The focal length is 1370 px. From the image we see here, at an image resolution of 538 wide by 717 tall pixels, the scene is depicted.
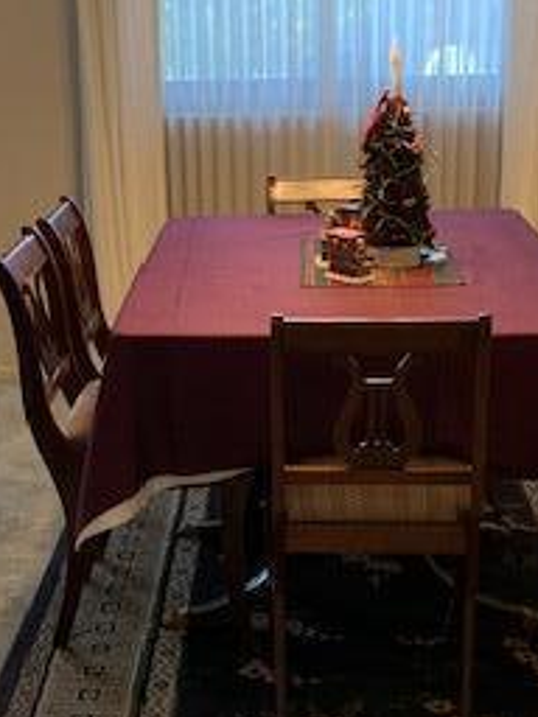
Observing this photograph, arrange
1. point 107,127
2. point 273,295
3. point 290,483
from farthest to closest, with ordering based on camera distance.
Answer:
point 107,127 > point 273,295 > point 290,483

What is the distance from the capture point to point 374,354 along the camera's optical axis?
94.1 inches

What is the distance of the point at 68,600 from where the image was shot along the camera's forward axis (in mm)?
2984

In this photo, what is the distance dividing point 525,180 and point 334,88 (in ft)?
2.48

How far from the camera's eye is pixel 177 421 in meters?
2.73

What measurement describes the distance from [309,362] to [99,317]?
3.60ft

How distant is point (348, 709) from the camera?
275 cm

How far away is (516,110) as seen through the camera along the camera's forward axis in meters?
4.89

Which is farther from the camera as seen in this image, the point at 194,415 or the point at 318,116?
the point at 318,116

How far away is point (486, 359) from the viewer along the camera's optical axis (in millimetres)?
2387

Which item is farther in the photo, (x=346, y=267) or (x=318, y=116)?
(x=318, y=116)

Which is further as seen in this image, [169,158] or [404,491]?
[169,158]

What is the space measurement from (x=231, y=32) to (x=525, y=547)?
7.53ft

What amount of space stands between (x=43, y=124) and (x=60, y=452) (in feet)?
7.62

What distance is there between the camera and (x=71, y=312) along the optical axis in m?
3.35

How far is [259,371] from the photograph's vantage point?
2697 mm

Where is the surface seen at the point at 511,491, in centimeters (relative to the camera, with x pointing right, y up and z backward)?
(69, -38, -388)

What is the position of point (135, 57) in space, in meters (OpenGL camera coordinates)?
(-0.47, 1.05, -4.84)

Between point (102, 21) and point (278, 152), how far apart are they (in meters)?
0.77

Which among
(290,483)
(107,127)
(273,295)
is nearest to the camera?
(290,483)

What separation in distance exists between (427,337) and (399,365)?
151mm

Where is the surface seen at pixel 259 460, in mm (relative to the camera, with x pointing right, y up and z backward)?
(-20, -205, -2734)

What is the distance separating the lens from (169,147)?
16.4 ft
